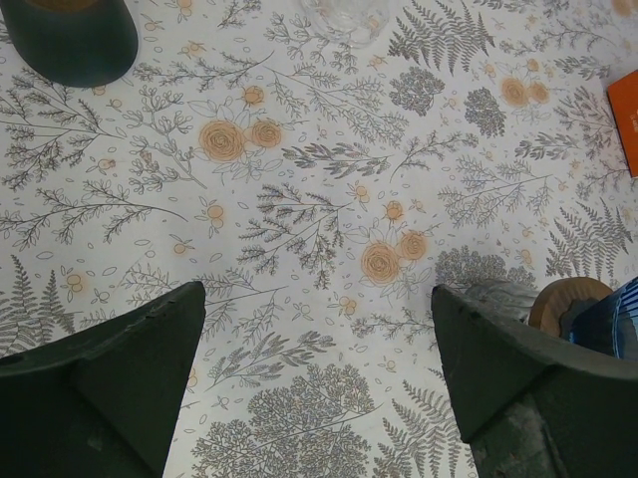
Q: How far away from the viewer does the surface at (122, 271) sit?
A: Roughly 0.299 m from the viewpoint.
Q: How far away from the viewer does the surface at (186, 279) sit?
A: Roughly 0.313 m from the viewpoint.
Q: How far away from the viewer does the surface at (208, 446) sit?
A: Roughly 0.294 m from the viewpoint.
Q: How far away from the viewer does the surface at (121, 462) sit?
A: Roughly 0.089 m from the viewpoint.
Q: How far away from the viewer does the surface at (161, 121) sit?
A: Roughly 0.331 m from the viewpoint.
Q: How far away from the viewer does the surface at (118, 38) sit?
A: Roughly 0.297 m from the viewpoint.
